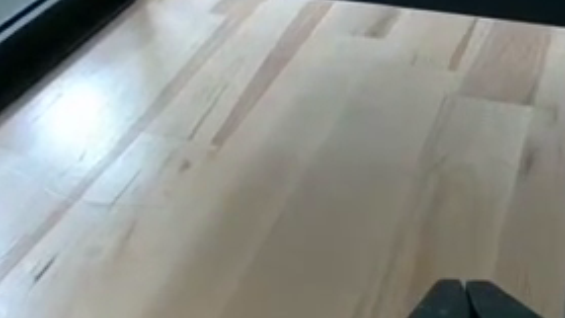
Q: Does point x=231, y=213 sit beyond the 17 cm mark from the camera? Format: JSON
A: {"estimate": true}
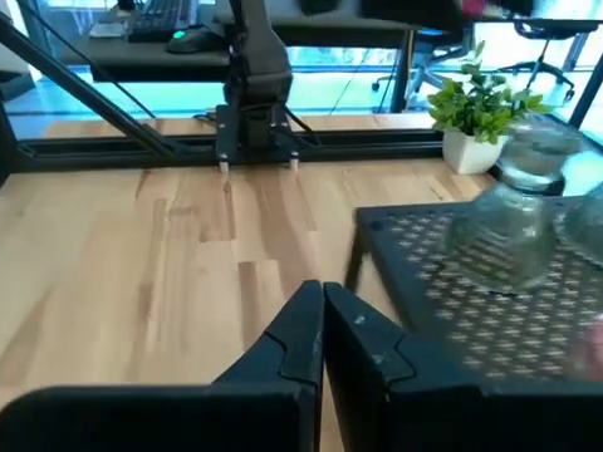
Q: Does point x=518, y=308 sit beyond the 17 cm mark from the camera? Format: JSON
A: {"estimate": true}
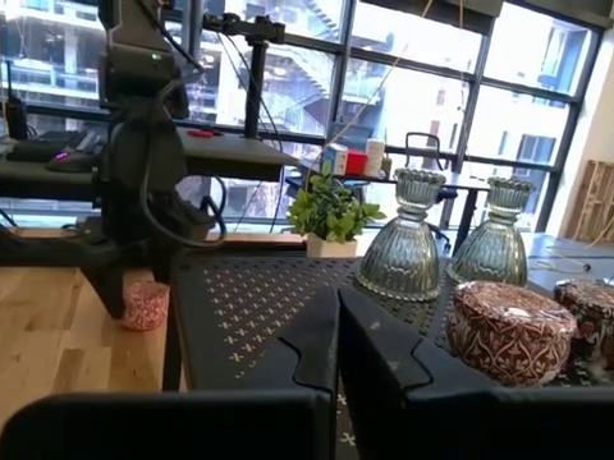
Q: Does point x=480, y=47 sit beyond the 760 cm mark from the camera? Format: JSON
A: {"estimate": false}
